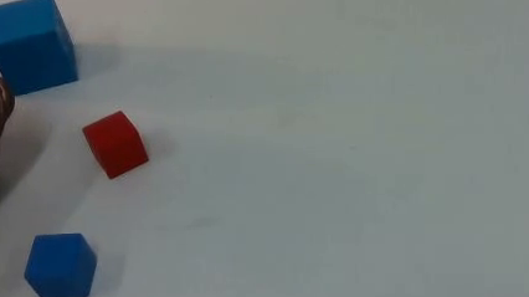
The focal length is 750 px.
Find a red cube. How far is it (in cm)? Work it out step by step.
Pixel: (116, 143)
Edge pixels: (103, 118), (129, 171)
Apparent span = sqrt((129 - 103)^2 + (171 - 118)^2) = 59 px
True span ≈ 3.9 cm
Depth = focal length * true span / apparent span = 750 * 3.9 / 59 = 49.6 cm
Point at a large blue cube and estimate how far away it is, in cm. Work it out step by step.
Pixel: (31, 44)
Edge pixels: (19, 0), (41, 90)
Apparent span = sqrt((41 - 19)^2 + (90 - 0)^2) = 93 px
True span ≈ 6.7 cm
Depth = focal length * true span / apparent span = 750 * 6.7 / 93 = 54.0 cm
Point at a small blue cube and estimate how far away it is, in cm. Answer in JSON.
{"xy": [61, 266], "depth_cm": 44.4}
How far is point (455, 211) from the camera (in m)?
0.491
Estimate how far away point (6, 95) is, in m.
0.496
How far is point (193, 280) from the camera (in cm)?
46.5
